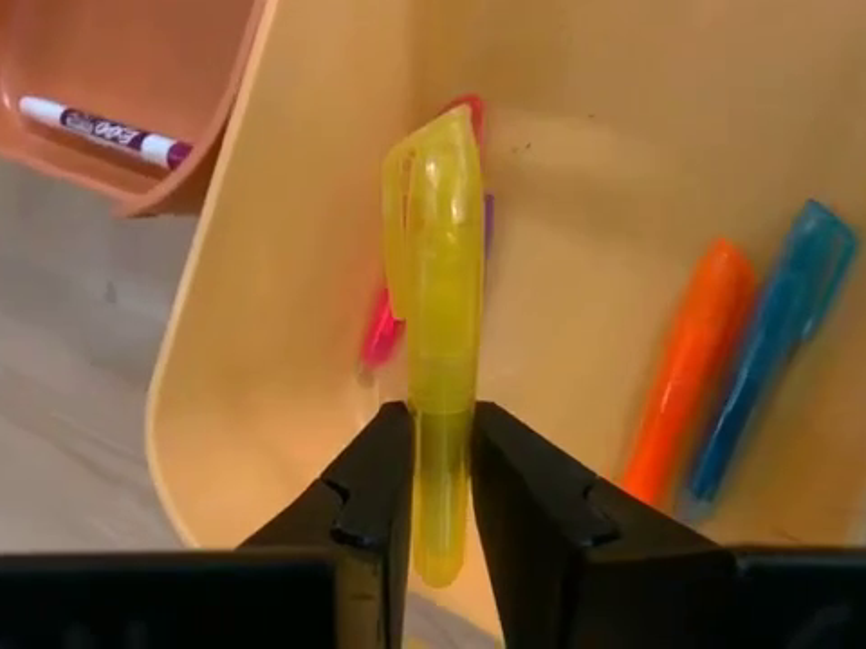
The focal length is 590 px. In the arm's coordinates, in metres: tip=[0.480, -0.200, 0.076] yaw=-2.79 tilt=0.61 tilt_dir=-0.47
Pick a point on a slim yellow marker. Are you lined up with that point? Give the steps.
Slim yellow marker: at (435, 343)
Where the gripper would land if lowered vertically: (444, 425)
Offset right in the image ≈ 0.004 m
Offset up in the image ≈ 0.014 m
Image right, in the arm's axes = (cos(yaw), sin(yaw)) = (cos(-2.79), sin(-2.79)) = (-0.939, -0.344)
Image up, in the arm's axes = (-sin(yaw), cos(yaw)) = (0.344, -0.939)
Move = offset right · image right + offset up · image up = 0.004 · (-0.939, -0.344) + 0.014 · (0.344, -0.939) = (0.001, -0.015) m
Goal = tip + move = (0.480, -0.200) + (0.001, -0.015) = (0.481, -0.215) m
Distance to move = √(0.001² + (-0.015)²) = 0.015 m
Lined up (within 0.02 m)? 0.015 < 0.02, so yes
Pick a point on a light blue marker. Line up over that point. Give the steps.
Light blue marker: at (773, 343)
Where the gripper would land if lowered vertically: (444, 425)
Offset right in the image ≈ 0.063 m
Offset up in the image ≈ 0.017 m
Image right, in the arm's axes = (cos(yaw), sin(yaw)) = (cos(-2.79), sin(-2.79)) = (-0.939, -0.344)
Image up, in the arm's axes = (-sin(yaw), cos(yaw)) = (0.344, -0.939)
Move = offset right · image right + offset up · image up = 0.063 · (-0.939, -0.344) + 0.017 · (0.344, -0.939) = (-0.053, -0.038) m
Goal = tip + move = (0.480, -0.200) + (-0.053, -0.038) = (0.427, -0.238) m
Distance to move = √((-0.053)² + (-0.038)²) = 0.065 m
Lined up already (within 0.02 m)? 0.065 ≥ 0.02, so no
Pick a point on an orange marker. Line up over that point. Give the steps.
Orange marker: at (682, 375)
Where the gripper would land if lowered vertically: (444, 425)
Offset right in the image ≈ 0.042 m
Offset up in the image ≈ 0.009 m
Image right, in the arm's axes = (cos(yaw), sin(yaw)) = (cos(-2.79), sin(-2.79)) = (-0.939, -0.344)
Image up, in the arm's axes = (-sin(yaw), cos(yaw)) = (0.344, -0.939)
Move = offset right · image right + offset up · image up = 0.042 · (-0.939, -0.344) + 0.009 · (0.344, -0.939) = (-0.036, -0.023) m
Goal = tip + move = (0.480, -0.200) + (-0.036, -0.023) = (0.444, -0.223) m
Distance to move = √((-0.036)² + (-0.023)²) = 0.043 m
Lined up already (within 0.02 m)? 0.043 ≥ 0.02, so no
